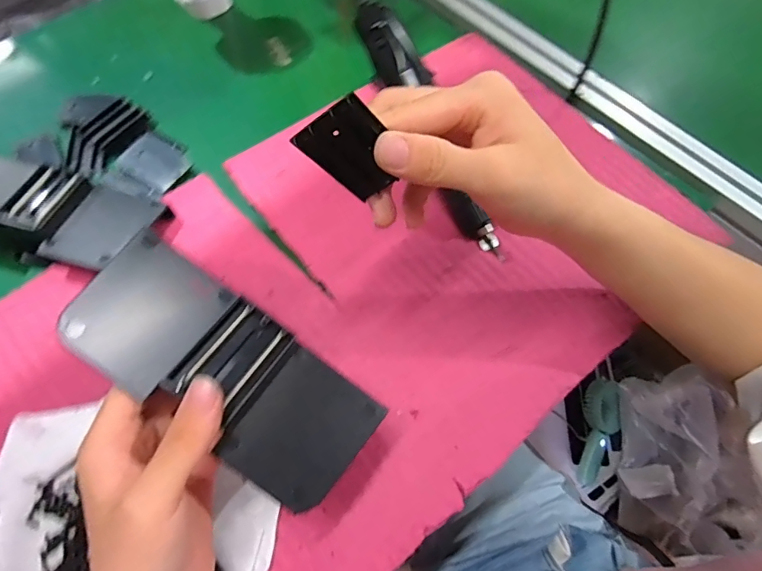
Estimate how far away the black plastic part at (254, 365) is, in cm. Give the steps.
Endpoints: (93, 277), (349, 466)
Real size ≈ 16.6 cm
Size in the image = √((349 - 93)² + (466 - 277)²) = 318 px
Focal length ≈ 480 px
Distance from the camera = focal length · real size / size in the image = 480 · 16.6 / 318 = 25.1 cm
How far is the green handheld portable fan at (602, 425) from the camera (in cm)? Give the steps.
Endpoints: (602, 377), (593, 484)
Real size ≈ 21.0 cm
Size in the image = √((602 - 593)² + (484 - 377)²) = 107 px
Distance from the camera = focal length · real size / size in the image = 480 · 21.0 / 107 = 94.2 cm
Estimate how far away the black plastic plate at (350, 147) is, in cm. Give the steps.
Endpoints: (319, 115), (386, 189)
Real size ≈ 4.6 cm
Size in the image = √((386 - 319)² + (189 - 115)²) = 100 px
Distance from the camera = focal length · real size / size in the image = 480 · 4.6 / 100 = 22.1 cm
